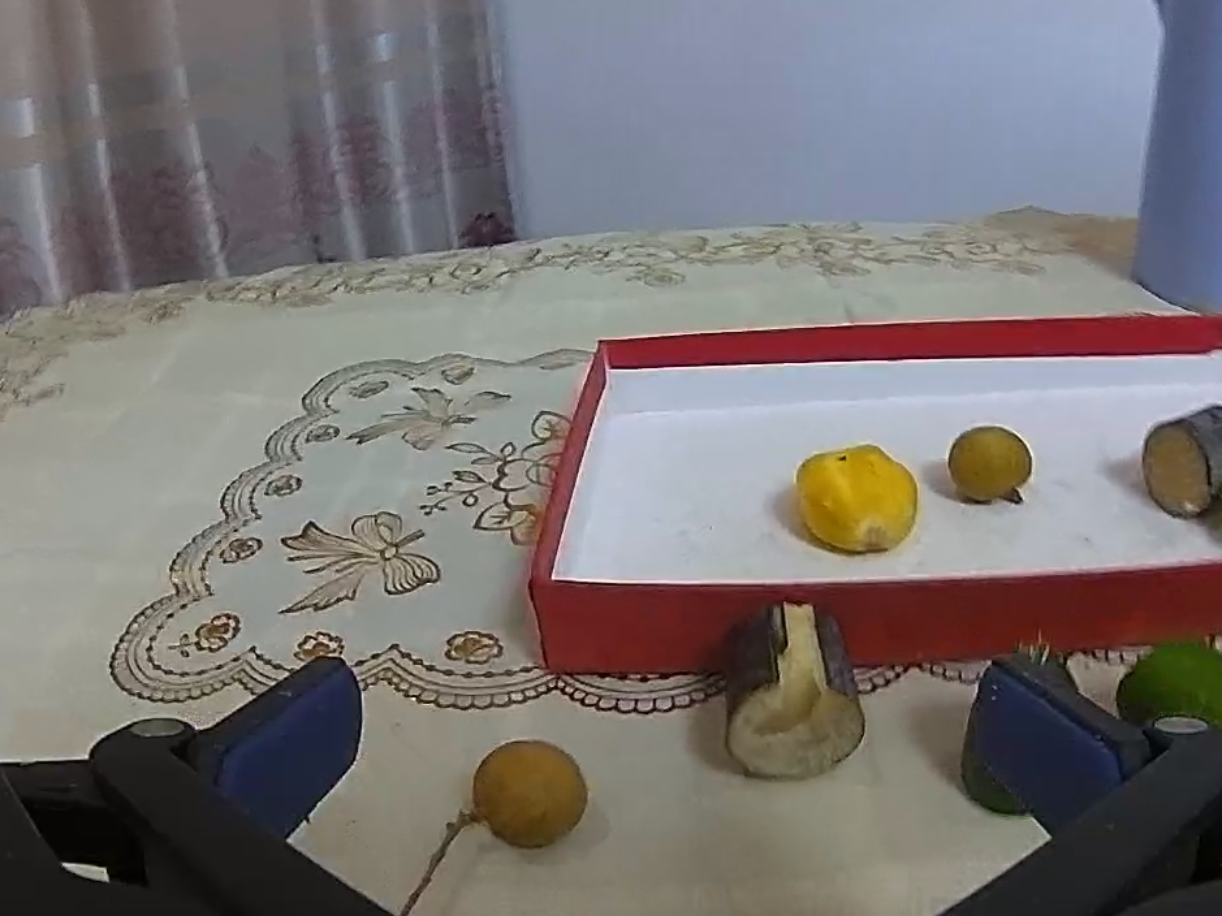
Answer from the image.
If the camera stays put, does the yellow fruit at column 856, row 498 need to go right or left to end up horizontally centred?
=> Left
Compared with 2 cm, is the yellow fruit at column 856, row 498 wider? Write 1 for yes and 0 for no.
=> 1
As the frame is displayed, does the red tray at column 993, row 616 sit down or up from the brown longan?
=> Down
